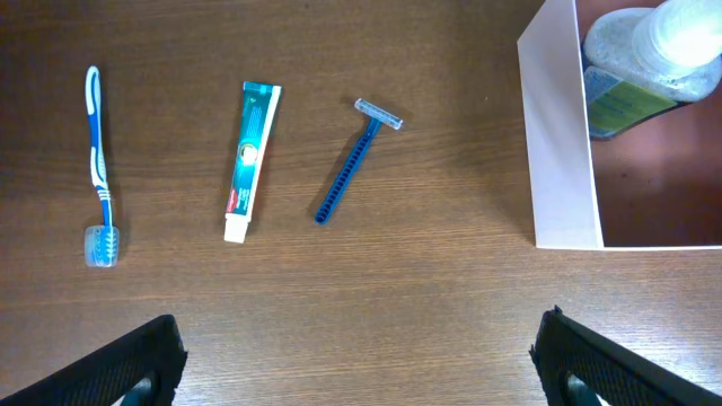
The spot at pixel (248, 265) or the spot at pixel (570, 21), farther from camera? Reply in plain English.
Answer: The spot at pixel (248, 265) is the more distant one.
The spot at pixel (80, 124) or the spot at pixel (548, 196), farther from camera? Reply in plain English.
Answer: The spot at pixel (80, 124) is the more distant one.
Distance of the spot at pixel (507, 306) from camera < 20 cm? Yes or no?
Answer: No.
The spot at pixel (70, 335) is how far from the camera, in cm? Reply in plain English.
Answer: Approximately 32.3 cm.
